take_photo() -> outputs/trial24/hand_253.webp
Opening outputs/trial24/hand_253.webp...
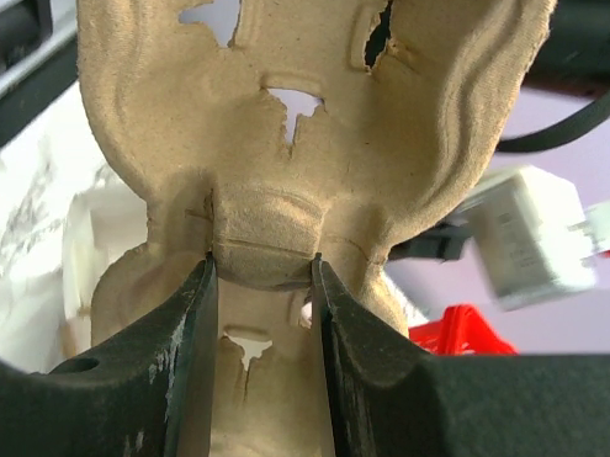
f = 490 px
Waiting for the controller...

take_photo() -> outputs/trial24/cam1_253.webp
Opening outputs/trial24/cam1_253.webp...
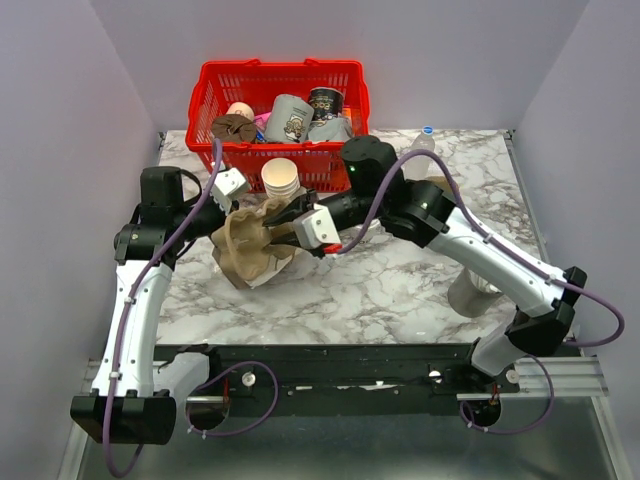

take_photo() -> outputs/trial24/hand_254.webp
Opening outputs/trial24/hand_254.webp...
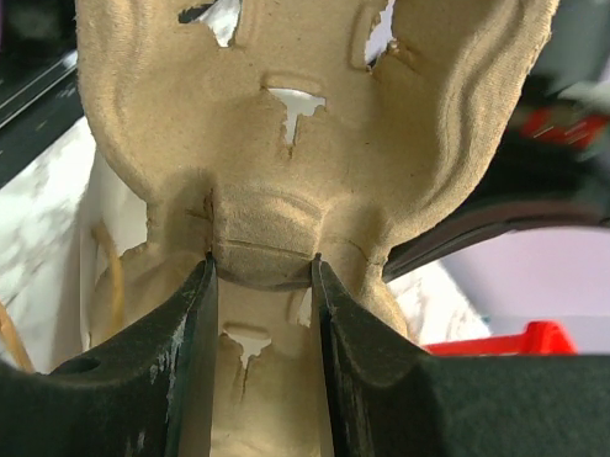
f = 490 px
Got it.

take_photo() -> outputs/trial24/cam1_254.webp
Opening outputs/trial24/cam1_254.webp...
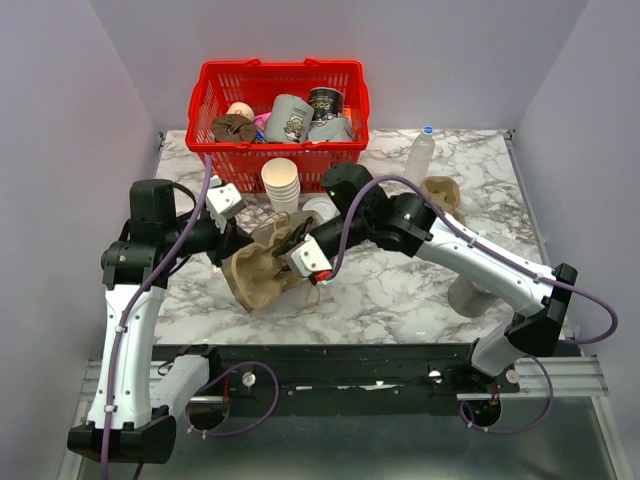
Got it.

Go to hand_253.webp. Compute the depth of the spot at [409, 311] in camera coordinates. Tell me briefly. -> Somewhere near 89.6 centimeters.
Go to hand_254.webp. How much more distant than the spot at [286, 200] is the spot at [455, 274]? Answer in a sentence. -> The spot at [455, 274] is farther by 70.8 centimeters.
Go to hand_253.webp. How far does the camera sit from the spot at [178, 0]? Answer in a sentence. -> I'd say 11.6 centimeters.
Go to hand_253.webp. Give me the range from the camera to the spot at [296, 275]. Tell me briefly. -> 14.3 centimeters or so.
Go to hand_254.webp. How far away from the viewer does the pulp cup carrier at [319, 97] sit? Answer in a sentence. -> Its depth is about 14.2 centimeters.
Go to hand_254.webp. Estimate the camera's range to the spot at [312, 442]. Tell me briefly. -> Approximately 16.5 centimeters.
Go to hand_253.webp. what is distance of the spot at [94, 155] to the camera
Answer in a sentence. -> I'd estimate 50.7 centimeters.
